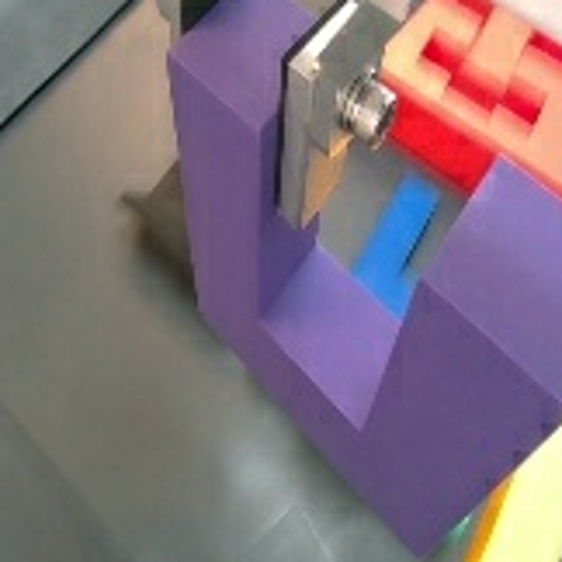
1. Of the point at <442, 91> and the point at <67, 546>, which one is farther from the camera?
the point at <442, 91>
2. What distance separates the point at <418, 383> from the camera?
12.1 centimeters from the camera.
3. how far is it the point at <442, 91> to the point at <539, 67>
My estimate is 9.0 centimeters.
4. Tell me if the point at <1, 192> is beyond 30 centimeters from the camera. Yes or no?
yes
5. The point at <50, 161> — depth?
Around 46.9 centimeters.
